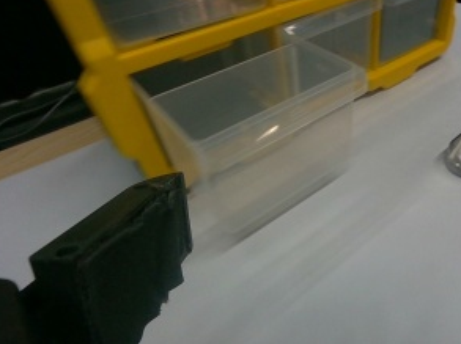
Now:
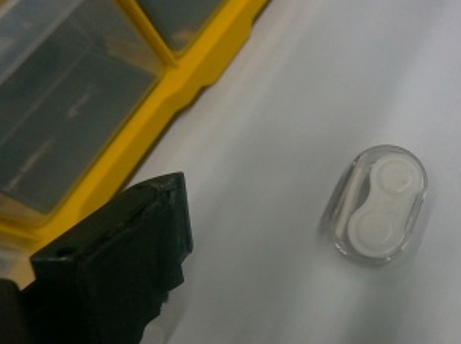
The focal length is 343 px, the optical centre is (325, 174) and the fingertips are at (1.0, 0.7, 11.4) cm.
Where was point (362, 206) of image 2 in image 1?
out of view
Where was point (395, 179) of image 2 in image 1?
out of view
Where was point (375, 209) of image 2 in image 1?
out of view
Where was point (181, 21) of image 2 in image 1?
[390, 48]
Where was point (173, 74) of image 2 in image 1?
[371, 73]
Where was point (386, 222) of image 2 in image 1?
out of view
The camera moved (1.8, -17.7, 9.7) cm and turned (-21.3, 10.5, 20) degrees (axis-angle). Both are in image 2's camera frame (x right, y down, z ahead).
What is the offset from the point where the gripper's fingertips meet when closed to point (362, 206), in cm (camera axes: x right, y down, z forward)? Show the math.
Match in image 1: out of view, so can't triangulate
Depth by eye: about 17.1 cm
Right of the camera = (x - centre x) * depth / focal length = (362 - 325) * 17.1 / 343 = 1.8 cm
Down from the camera = (y - centre y) * depth / focal length = (206 - 174) * 17.1 / 343 = 1.6 cm
Offset = (right, down, depth) - fingertips = (1.8, 1.6, 17.1) - (1.0, 0.7, 11.4) = (0.8, 0.9, 5.7) cm
If I closed now, would that point be between the fingertips? no
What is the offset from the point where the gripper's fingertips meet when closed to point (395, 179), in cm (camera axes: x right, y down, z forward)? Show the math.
Match in image 1: out of view, so can't triangulate
Depth by eye: about 17.6 cm
Right of the camera = (x - centre x) * depth / focal length = (395 - 325) * 17.6 / 343 = 3.6 cm
Down from the camera = (y - centre y) * depth / focal length = (179 - 174) * 17.6 / 343 = 0.3 cm
Offset = (right, down, depth) - fingertips = (3.6, 0.3, 17.6) - (1.0, 0.7, 11.4) = (2.6, -0.4, 6.2) cm
If I closed now, would that point be between the fingertips? no
